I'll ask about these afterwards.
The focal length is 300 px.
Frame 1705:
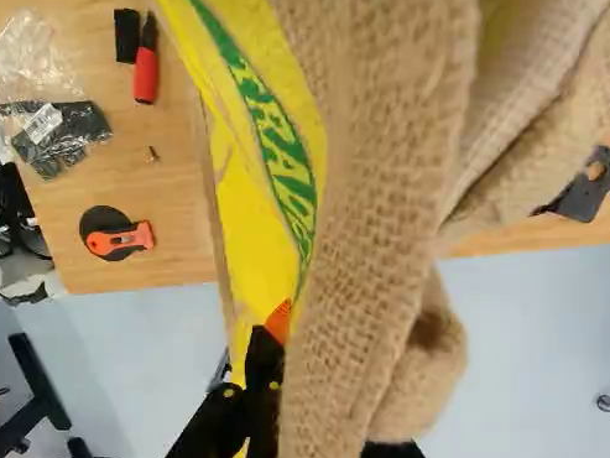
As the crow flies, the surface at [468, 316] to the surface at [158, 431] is 63.5 inches.
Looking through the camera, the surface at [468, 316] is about 48.9 inches away.
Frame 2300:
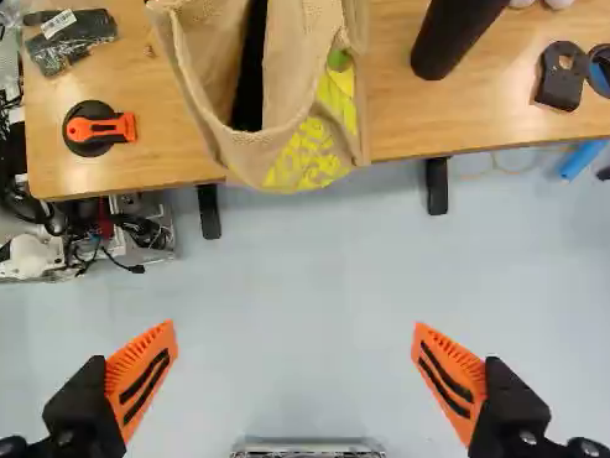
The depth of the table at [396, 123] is 18.7 inches.
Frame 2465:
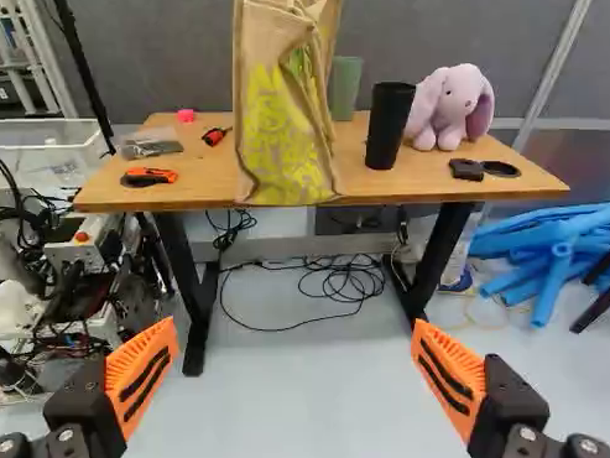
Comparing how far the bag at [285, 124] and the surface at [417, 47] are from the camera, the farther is the surface at [417, 47].
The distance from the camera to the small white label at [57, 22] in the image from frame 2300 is 18.6 inches.
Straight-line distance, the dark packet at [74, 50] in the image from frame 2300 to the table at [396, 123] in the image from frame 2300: 19.9 inches.
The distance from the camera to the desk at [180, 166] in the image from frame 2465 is 27.4 inches.
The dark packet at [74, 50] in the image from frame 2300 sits 18.6 inches from the camera.
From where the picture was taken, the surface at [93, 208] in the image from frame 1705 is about 17.8 inches away.
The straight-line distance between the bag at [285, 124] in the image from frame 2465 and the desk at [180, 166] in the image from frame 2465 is 12.7 inches.
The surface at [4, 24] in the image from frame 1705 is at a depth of 15.6 inches.
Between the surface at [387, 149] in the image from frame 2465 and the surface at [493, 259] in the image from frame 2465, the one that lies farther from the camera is the surface at [493, 259] in the image from frame 2465.
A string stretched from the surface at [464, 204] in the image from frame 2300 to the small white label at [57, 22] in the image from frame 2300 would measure 47.5 inches.
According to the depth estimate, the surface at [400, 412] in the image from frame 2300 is 40.9 inches from the camera.
